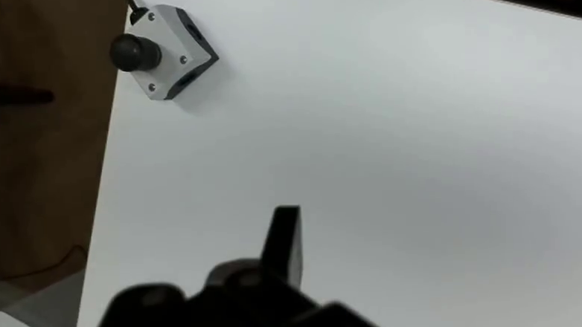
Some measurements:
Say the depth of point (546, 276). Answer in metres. 0.569 m from the camera.
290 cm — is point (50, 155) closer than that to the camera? Yes
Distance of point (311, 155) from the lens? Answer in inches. Depth: 24.6 in.
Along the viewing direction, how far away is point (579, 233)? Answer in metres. 0.553 m or so.
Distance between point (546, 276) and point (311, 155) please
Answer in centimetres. Roughly 29.1 cm in a straight line.
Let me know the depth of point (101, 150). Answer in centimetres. Point (101, 150) sits about 156.5 cm away.
